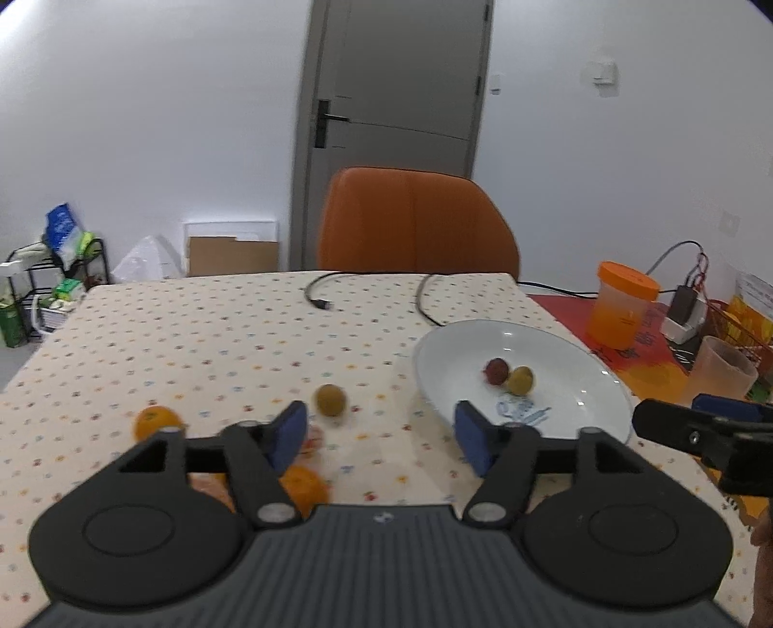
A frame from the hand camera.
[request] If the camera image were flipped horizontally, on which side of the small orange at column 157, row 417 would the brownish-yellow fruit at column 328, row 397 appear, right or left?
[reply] left
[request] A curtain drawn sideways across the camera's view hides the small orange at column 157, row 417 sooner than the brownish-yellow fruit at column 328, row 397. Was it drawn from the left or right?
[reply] left
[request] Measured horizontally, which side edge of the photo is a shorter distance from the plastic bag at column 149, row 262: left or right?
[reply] left
